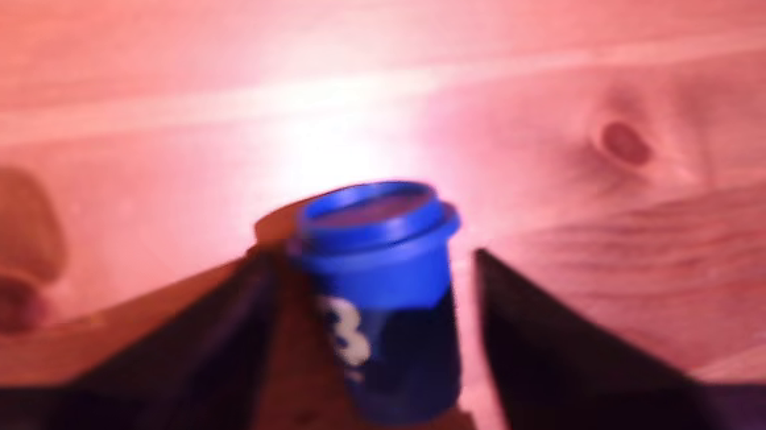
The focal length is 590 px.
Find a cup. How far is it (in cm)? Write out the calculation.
Position in the image: (368, 242)
Edges: (373, 182), (376, 422)
Apparent span = √((376 - 373)² + (422 - 182)²) = 240 px
True span ≈ 5.0 cm
Depth = focal length × true span / apparent span = 590 × 5.0 / 240 = 12.3 cm
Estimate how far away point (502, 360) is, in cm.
10.7
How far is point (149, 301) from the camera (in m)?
0.128
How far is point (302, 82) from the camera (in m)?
0.143
